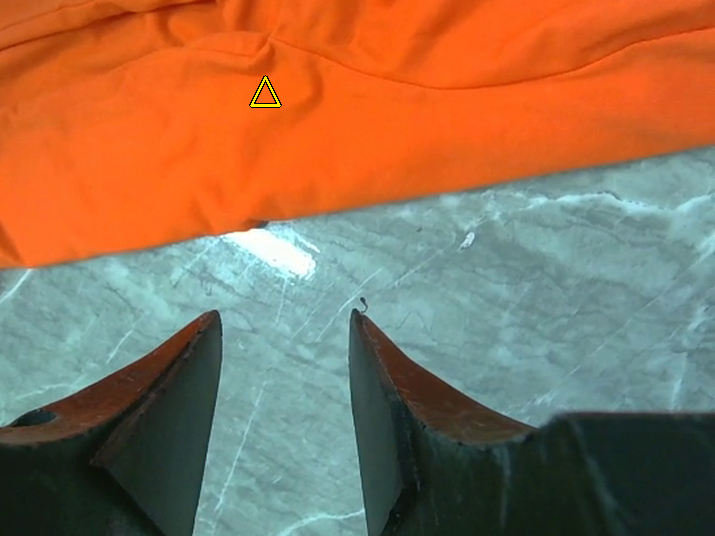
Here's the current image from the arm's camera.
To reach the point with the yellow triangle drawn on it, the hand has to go left.
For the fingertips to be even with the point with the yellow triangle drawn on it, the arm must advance 13 cm.
